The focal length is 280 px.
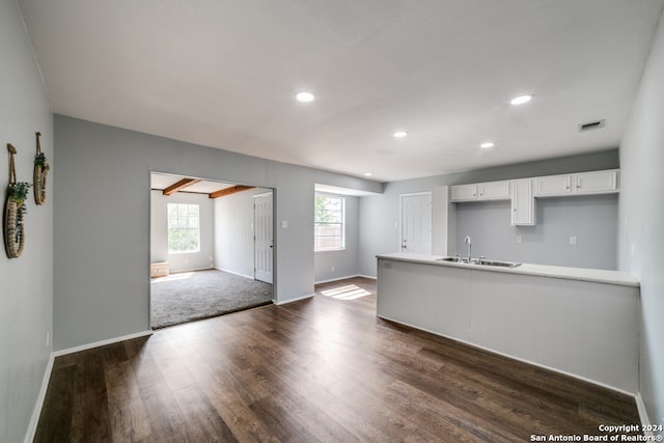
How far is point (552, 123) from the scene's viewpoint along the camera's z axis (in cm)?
310

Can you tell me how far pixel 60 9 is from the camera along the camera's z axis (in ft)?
4.98

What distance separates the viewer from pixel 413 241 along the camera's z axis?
661cm

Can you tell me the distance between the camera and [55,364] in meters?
2.78

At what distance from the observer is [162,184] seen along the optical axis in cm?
704

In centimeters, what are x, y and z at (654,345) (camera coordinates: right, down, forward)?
(202, 78, 175)

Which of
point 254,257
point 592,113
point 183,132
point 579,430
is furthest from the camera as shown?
point 254,257

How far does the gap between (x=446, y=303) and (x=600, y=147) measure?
3.26 meters

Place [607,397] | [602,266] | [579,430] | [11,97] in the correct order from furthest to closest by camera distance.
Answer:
[602,266] > [607,397] > [579,430] > [11,97]

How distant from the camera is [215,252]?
8844mm

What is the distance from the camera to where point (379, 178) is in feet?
22.1

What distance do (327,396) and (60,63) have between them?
3.22 metres

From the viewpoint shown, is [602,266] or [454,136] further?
[602,266]

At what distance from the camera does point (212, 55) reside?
1.89m

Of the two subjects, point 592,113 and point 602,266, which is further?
point 602,266

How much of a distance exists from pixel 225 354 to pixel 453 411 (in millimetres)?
2259

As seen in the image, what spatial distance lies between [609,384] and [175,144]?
5288 millimetres

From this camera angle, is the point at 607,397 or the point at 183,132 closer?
the point at 607,397

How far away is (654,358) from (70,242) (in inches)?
200

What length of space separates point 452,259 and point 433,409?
2.04 meters

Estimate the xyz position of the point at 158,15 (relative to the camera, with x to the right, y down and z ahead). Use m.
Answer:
(-0.95, -1.13, 1.53)

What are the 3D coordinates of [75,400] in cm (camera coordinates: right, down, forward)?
(-204, 143, 222)

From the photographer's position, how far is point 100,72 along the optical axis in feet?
6.95
